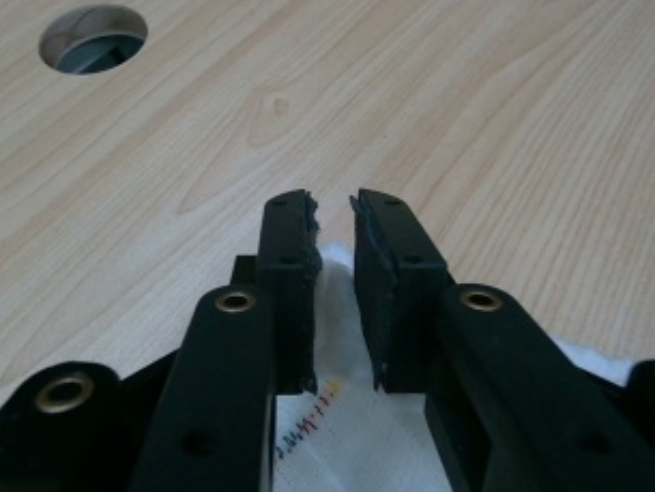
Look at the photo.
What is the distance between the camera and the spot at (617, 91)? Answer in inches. 8.0
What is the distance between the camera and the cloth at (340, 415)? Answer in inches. 5.3
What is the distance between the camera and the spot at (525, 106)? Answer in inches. 7.8
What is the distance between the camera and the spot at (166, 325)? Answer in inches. 5.7
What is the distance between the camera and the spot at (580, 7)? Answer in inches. 9.1
